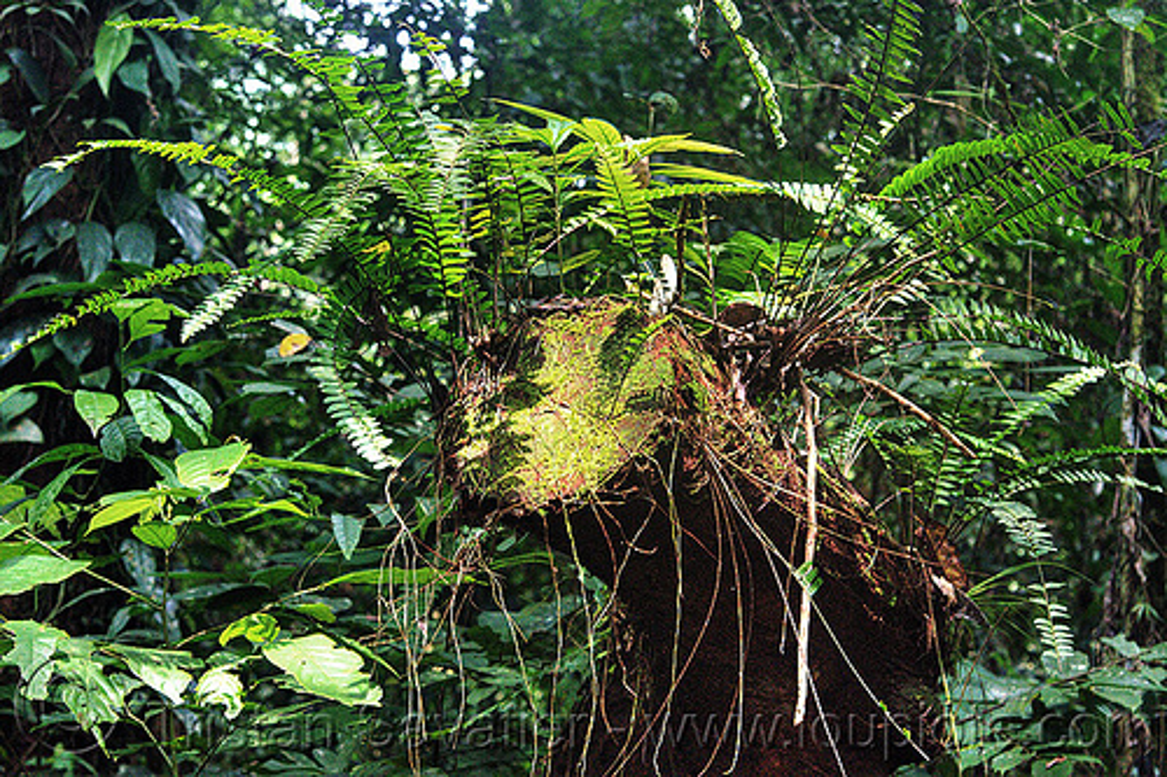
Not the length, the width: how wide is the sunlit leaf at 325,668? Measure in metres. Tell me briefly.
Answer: Somewhere near 0.06 meters.
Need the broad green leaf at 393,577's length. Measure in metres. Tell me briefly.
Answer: About 0.20 meters.
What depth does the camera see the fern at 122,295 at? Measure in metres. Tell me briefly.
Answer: Somewhere near 1.98 meters.
